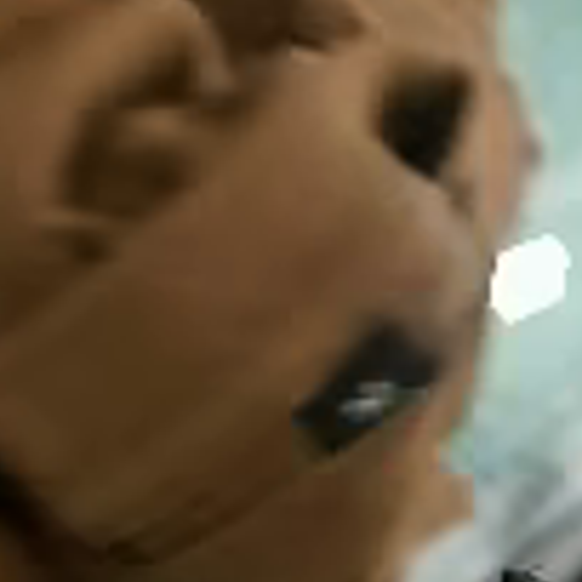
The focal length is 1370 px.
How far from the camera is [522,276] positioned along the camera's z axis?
1.710ft

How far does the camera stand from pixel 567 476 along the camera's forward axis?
0.607 meters

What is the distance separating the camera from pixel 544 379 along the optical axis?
56.2 cm

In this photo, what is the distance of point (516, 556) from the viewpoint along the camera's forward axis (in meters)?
0.569

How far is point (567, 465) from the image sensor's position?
604mm

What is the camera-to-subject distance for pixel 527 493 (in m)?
0.569

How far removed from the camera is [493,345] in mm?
512
